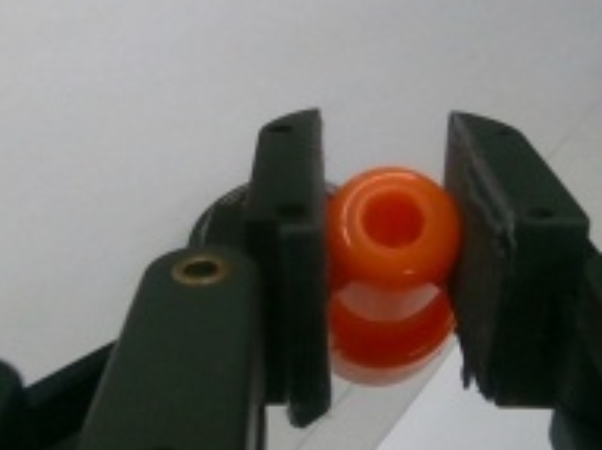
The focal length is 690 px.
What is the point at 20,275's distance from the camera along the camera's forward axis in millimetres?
232

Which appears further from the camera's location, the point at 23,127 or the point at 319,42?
the point at 319,42

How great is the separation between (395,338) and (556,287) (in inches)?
1.15

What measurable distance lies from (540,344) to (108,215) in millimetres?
194

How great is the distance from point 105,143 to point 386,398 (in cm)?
15.0

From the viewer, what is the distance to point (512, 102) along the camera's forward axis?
304 mm

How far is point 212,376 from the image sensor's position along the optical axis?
6.1 cm

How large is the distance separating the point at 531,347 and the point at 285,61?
25.1 centimetres

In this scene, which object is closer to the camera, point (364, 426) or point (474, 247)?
point (474, 247)

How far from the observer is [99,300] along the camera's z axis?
0.744 feet

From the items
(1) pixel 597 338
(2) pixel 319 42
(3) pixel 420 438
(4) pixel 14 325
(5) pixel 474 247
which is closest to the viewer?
(1) pixel 597 338

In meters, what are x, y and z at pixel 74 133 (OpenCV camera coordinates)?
(-0.090, -0.036, 0.278)

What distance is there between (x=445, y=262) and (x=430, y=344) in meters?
0.01

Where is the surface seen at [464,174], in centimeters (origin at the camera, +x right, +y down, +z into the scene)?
(2.5, -0.7, 10.1)

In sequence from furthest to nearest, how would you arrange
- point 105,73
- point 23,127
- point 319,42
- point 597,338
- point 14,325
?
point 319,42
point 105,73
point 23,127
point 14,325
point 597,338

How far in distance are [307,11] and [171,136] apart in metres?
0.11

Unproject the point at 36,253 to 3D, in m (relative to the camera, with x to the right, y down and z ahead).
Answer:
(-0.090, 0.010, 0.238)

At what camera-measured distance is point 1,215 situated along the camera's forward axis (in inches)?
9.78

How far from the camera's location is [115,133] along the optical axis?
0.917 ft

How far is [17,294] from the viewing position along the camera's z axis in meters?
0.23

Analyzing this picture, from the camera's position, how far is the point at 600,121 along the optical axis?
298 millimetres

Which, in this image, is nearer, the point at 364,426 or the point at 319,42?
the point at 364,426

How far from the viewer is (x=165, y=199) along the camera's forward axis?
257mm
